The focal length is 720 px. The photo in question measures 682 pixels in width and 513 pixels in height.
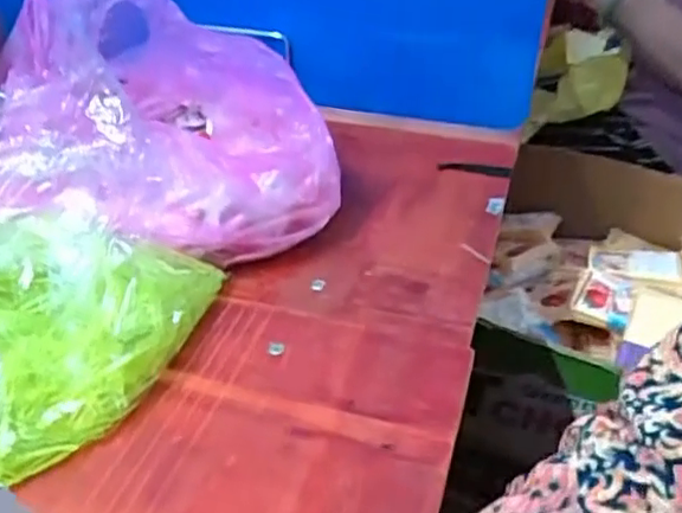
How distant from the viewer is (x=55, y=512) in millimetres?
357

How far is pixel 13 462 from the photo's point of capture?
1.222ft

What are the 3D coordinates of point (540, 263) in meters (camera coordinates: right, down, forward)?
(0.239, 0.008, 0.875)

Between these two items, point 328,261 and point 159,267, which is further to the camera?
point 328,261

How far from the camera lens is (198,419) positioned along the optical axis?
0.409 meters

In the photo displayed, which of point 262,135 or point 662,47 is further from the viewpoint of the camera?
point 662,47

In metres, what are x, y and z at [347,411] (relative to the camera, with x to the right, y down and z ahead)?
(0.004, 0.089, 0.416)

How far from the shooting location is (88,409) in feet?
1.283

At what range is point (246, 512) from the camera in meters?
0.363

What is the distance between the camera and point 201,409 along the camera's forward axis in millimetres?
416

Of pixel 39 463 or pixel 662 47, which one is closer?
pixel 39 463

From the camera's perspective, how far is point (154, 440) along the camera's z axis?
0.401 m

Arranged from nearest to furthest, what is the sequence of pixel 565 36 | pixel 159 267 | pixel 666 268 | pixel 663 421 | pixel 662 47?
pixel 663 421, pixel 159 267, pixel 666 268, pixel 662 47, pixel 565 36

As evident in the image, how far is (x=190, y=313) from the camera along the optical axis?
45.5cm

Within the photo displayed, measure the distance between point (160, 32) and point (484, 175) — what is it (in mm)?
302

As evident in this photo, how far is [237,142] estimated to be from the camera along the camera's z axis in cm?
59.7

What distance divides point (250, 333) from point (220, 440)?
88mm

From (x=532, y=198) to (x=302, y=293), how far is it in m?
0.540

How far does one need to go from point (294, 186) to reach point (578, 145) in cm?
58.9

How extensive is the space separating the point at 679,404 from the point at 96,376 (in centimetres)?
29.0

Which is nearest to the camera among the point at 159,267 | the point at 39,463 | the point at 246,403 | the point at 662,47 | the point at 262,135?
the point at 39,463

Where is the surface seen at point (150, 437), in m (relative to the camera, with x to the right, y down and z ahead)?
(-0.108, 0.103, 0.402)

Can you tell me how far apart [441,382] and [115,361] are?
192 mm
